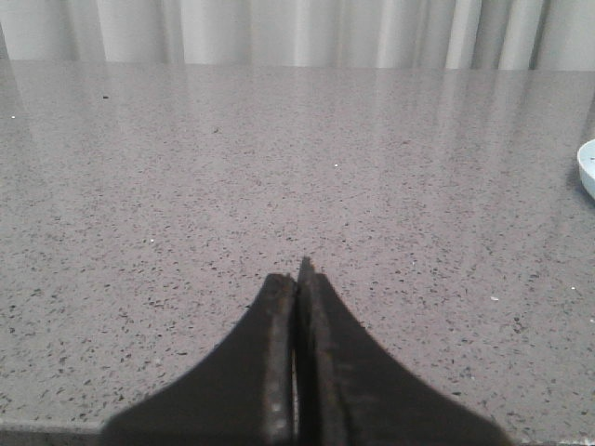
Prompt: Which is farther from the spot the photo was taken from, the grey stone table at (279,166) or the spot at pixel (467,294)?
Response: That would be the grey stone table at (279,166).

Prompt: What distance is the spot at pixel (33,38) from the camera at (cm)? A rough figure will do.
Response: About 72cm.

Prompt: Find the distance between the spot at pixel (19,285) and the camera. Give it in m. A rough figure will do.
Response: It's roughly 0.23m from the lens.

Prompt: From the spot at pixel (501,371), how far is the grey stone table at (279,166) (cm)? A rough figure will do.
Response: Estimated: 23cm.

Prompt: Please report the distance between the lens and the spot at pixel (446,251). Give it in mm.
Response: Roughly 264mm from the viewpoint.

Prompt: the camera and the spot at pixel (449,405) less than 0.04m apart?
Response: no

